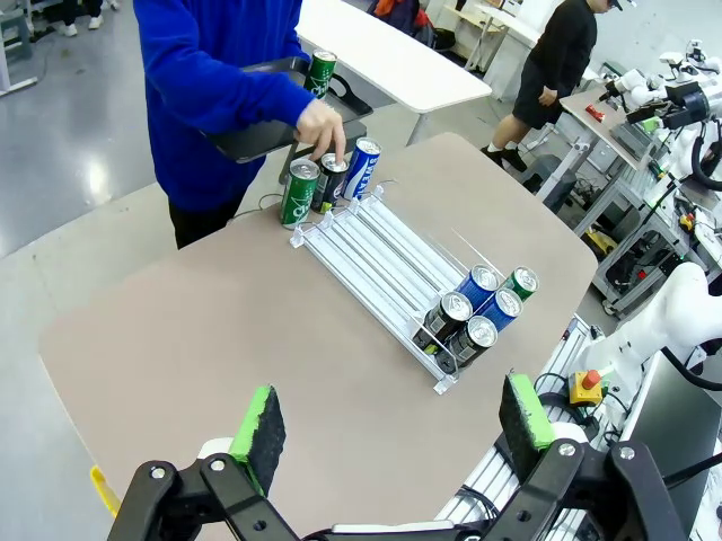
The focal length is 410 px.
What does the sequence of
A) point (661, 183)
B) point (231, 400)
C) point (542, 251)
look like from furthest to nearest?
point (661, 183) → point (542, 251) → point (231, 400)

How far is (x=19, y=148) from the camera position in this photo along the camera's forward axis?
5.602 feet

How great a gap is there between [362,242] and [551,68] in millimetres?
1801

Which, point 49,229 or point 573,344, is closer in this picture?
point 573,344

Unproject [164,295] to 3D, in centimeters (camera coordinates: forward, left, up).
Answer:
(59.9, 31.2, -3.2)

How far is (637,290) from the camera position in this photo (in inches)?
82.40

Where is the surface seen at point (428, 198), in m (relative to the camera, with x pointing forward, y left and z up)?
(0.935, -0.158, 0.180)

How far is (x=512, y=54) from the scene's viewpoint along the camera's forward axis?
126.75 inches

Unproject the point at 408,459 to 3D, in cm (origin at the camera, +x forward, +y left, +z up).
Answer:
(57.0, -7.3, -27.5)

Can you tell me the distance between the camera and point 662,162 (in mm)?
1919

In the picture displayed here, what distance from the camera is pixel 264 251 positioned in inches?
27.85

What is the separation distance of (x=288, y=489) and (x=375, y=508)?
126 millimetres

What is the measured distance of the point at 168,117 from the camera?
73.9cm

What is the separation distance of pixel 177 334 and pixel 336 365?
0.25 metres

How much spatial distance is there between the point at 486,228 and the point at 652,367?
0.67 metres

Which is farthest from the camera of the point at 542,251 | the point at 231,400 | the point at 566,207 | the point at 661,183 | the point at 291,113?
the point at 566,207

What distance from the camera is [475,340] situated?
1.893 feet

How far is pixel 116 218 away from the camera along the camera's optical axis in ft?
5.48

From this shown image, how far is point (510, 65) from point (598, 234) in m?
1.98

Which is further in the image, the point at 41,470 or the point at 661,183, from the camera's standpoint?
the point at 661,183

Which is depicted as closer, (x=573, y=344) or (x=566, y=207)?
(x=573, y=344)

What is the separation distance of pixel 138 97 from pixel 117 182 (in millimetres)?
845

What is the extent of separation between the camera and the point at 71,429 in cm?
112.1
